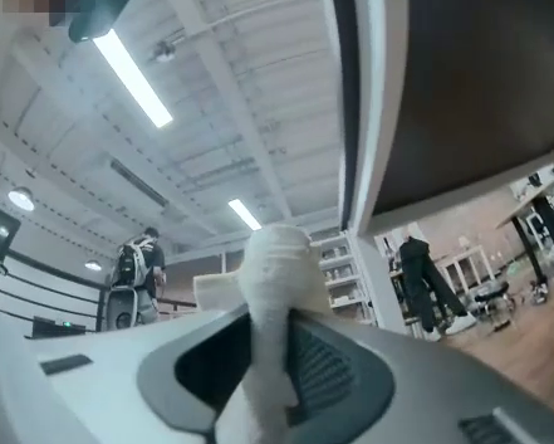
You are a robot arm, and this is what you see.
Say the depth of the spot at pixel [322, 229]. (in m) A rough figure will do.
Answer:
4.6 m
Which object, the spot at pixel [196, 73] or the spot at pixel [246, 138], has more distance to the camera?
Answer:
the spot at pixel [246, 138]
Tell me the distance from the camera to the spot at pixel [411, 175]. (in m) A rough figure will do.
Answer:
0.4 m
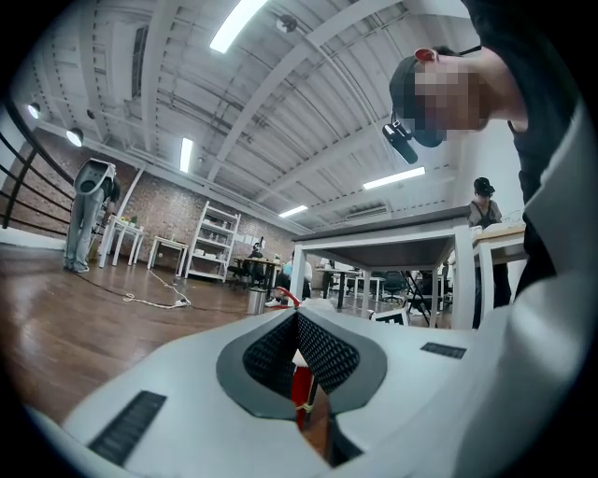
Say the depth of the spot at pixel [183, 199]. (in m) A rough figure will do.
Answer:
3.3 m
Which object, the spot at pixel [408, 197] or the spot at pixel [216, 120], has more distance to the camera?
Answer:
the spot at pixel [408, 197]
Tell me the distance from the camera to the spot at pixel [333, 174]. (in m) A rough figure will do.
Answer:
3.3 m
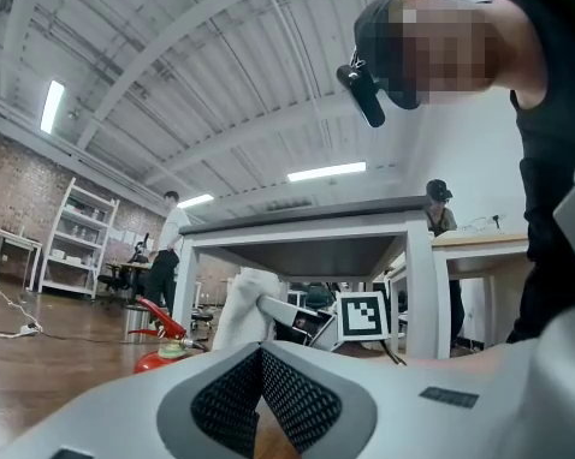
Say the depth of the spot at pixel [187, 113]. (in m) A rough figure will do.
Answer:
2.3 m
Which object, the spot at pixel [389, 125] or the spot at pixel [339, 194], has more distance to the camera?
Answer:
the spot at pixel [339, 194]
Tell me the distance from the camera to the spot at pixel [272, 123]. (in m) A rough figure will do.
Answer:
2.4 m
